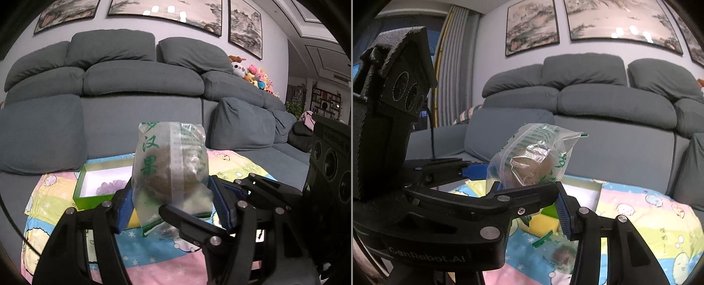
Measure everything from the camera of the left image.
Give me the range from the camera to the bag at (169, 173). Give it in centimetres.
9.3
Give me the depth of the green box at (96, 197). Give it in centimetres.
26.2
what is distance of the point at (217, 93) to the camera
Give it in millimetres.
785
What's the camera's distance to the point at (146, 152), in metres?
0.097
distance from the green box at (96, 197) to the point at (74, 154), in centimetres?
27.7
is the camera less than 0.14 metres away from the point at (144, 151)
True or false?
true
